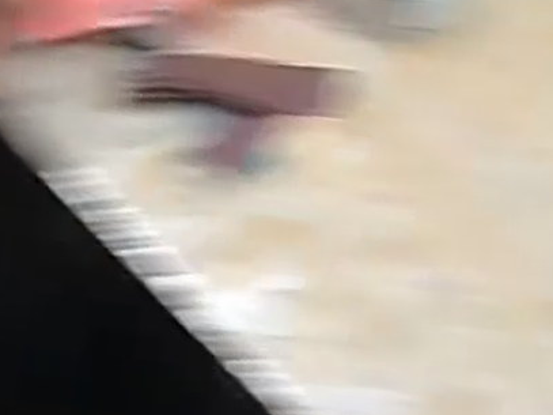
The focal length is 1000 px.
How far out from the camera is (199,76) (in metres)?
0.674

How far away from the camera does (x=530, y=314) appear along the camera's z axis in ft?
1.731

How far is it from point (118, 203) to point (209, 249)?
0.061 metres

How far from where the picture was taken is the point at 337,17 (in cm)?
70.4

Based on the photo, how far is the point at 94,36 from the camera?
2.249ft

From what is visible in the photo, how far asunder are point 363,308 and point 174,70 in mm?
226

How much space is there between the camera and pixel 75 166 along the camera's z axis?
0.602 metres

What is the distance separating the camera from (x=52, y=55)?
0.667 meters

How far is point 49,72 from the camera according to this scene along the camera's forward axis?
655 millimetres

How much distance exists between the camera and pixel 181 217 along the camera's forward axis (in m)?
0.588

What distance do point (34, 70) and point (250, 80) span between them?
0.460 ft

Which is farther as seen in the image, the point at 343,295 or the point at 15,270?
the point at 15,270

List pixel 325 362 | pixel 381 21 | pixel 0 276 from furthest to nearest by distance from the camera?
pixel 0 276, pixel 381 21, pixel 325 362

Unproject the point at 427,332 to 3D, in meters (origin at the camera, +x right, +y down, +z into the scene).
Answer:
(0.081, 0.067, 0.535)

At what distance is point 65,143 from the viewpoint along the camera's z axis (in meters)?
0.615

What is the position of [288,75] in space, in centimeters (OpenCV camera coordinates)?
(0.8, -8.9, 67.7)

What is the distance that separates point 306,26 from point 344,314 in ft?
0.786

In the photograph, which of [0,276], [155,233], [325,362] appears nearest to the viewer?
[325,362]

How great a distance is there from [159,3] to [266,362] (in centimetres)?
29.8

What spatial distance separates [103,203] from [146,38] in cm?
15.5

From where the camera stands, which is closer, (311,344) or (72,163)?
(311,344)

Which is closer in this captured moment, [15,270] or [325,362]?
[325,362]

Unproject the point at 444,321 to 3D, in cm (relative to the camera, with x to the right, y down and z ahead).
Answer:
(9.1, 6.1, 53.7)
